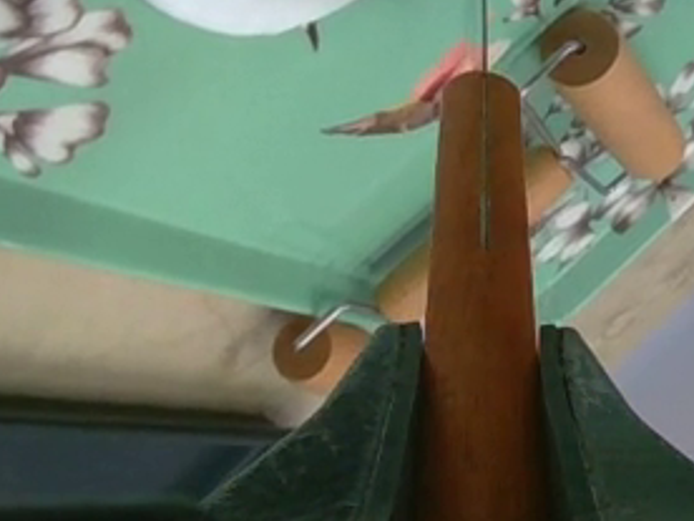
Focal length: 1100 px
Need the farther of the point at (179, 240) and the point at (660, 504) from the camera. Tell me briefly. Farther: the point at (179, 240)
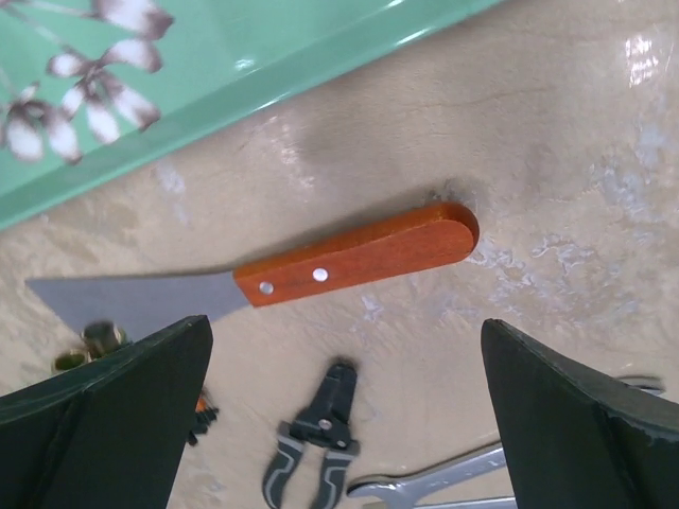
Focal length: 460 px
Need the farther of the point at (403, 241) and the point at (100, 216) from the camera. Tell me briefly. Farther: the point at (100, 216)
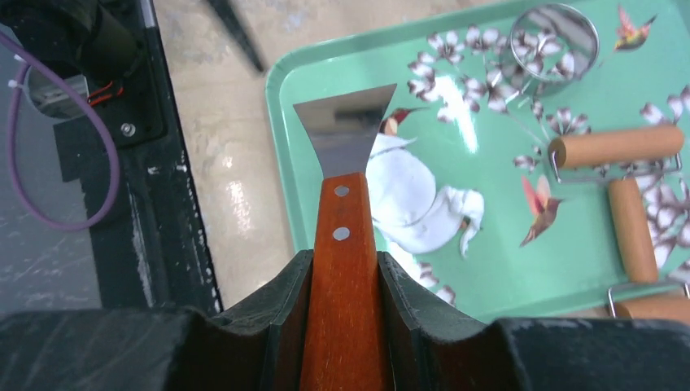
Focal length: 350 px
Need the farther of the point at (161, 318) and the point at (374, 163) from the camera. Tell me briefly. Farther: the point at (374, 163)
